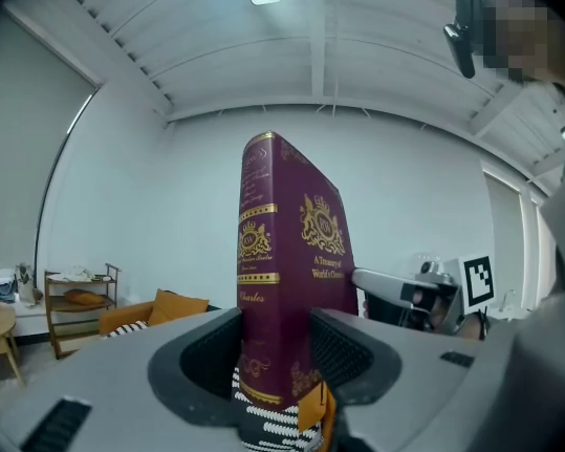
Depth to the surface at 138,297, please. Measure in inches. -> 51.9
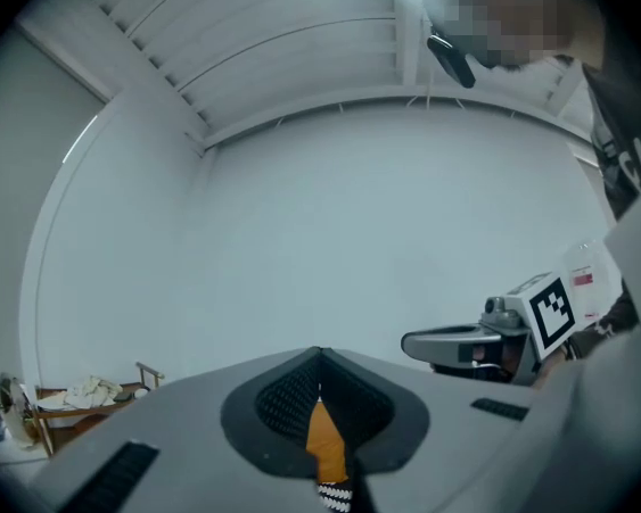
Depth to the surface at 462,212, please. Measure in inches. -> 31.8
